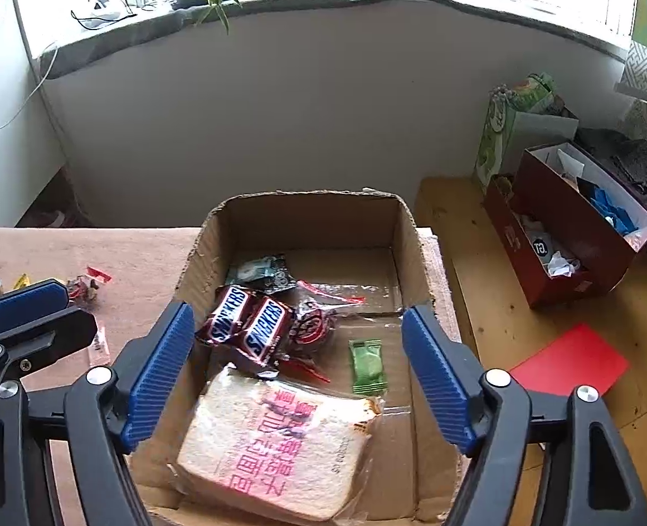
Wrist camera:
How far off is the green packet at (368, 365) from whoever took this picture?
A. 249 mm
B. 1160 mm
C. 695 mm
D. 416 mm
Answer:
A.
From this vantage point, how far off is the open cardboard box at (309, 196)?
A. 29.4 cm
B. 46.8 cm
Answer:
A.
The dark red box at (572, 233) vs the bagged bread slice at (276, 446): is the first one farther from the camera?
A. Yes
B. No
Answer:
A.
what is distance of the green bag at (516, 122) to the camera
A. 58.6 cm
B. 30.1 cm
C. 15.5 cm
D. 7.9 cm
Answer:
A.
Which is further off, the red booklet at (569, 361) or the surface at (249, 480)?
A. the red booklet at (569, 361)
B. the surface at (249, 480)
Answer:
A.
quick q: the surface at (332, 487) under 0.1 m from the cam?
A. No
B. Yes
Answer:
A.
